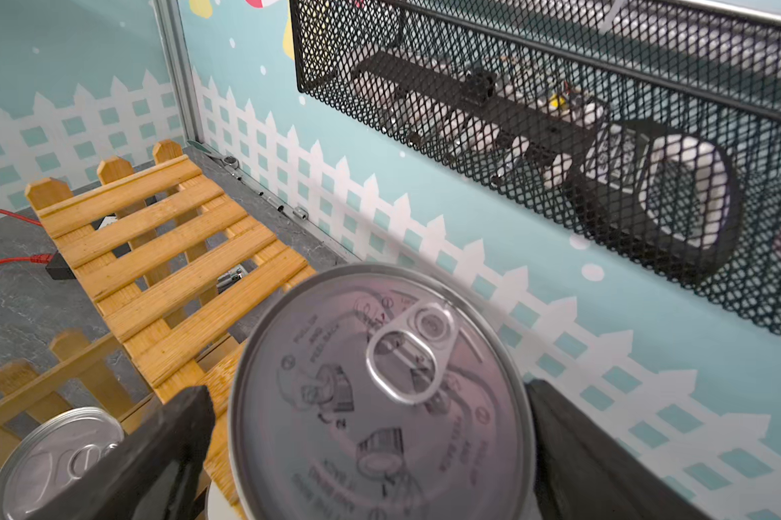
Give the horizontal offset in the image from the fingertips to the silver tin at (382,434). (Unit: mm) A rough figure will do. Looks like 4 mm to the right.
